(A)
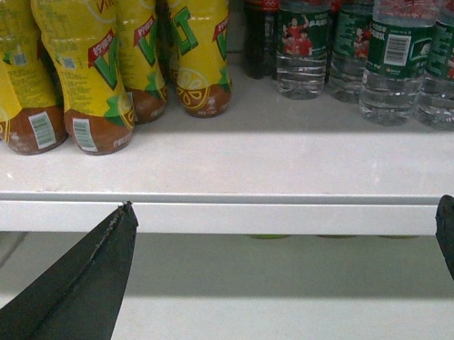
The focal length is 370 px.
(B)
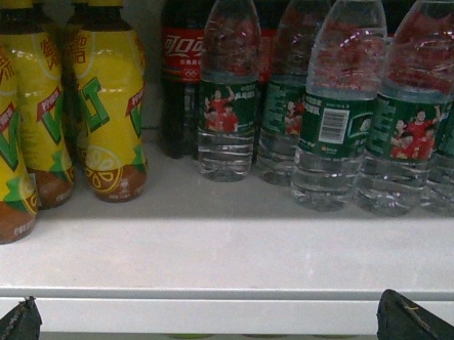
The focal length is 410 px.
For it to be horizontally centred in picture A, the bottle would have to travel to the left.
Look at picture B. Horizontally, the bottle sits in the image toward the right.
